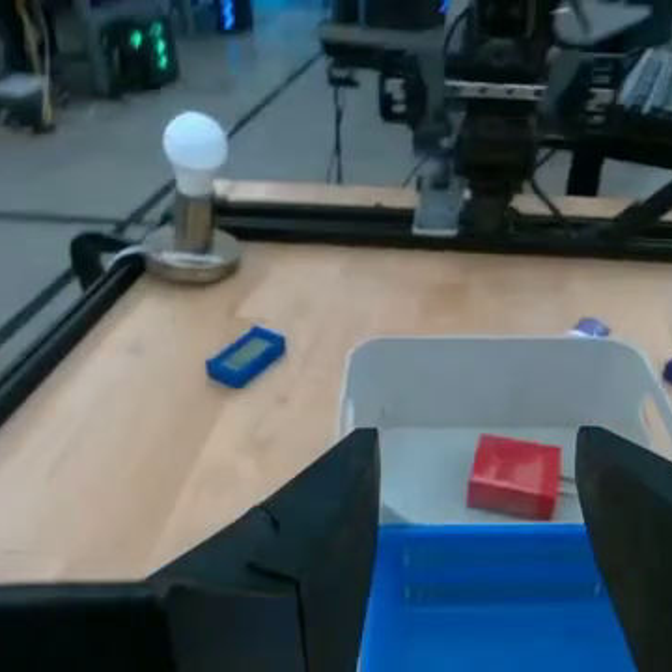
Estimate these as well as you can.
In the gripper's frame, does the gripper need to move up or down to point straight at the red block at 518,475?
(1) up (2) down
(2)
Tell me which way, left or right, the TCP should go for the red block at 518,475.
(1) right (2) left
(1)
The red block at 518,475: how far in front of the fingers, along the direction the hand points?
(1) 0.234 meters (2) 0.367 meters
(1)
